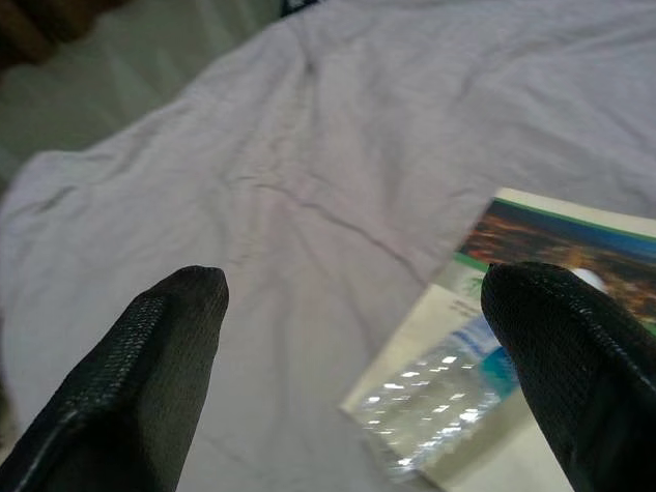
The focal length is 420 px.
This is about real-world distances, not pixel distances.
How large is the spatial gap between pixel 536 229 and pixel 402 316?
0.154m

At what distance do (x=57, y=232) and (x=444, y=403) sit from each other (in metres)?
0.647

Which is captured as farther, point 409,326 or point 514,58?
point 514,58

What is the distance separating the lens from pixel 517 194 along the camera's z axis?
1.397ft

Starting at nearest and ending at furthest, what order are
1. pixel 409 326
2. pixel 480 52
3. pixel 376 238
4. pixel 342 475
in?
pixel 342 475
pixel 409 326
pixel 376 238
pixel 480 52

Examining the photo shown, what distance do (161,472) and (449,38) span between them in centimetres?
75.4

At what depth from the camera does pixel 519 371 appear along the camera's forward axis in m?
0.087

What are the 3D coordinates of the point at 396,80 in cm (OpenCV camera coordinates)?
(10.6, -25.9, 64.5)

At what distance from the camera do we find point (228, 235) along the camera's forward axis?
52.7 centimetres

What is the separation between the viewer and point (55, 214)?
0.693 meters

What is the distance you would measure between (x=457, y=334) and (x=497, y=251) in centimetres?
12.7

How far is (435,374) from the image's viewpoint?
321 millimetres

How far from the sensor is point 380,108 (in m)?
0.607

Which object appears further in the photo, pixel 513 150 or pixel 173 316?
pixel 513 150

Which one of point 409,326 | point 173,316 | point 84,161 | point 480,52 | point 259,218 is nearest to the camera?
point 173,316

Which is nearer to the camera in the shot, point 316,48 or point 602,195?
point 602,195

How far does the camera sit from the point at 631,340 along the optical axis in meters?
0.061

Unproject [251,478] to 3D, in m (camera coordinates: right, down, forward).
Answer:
(-0.061, 0.185, 0.328)

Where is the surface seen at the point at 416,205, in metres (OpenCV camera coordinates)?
(0.097, -0.045, 0.460)

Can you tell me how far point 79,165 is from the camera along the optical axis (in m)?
0.754

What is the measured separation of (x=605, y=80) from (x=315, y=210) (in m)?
0.385

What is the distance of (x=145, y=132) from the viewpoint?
2.555ft

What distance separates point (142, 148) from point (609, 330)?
80.5cm
